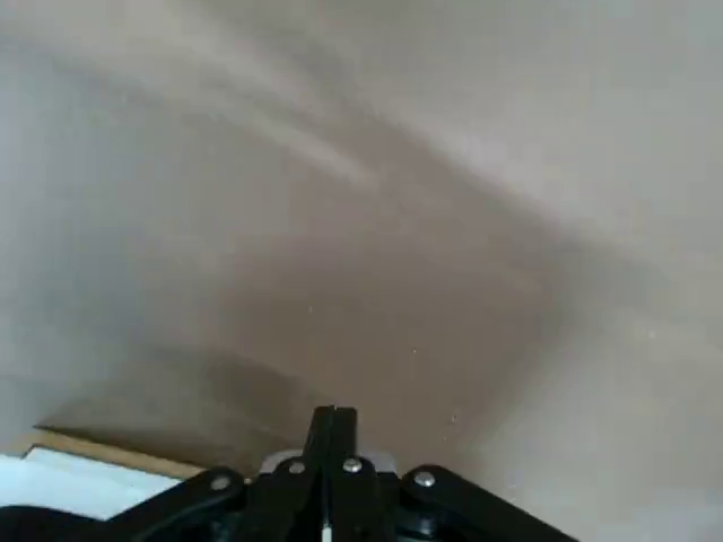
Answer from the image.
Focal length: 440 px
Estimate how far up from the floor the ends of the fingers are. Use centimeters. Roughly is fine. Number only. 10
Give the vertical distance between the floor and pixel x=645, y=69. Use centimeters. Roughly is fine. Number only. 0
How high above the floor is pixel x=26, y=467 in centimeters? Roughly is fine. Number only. 2
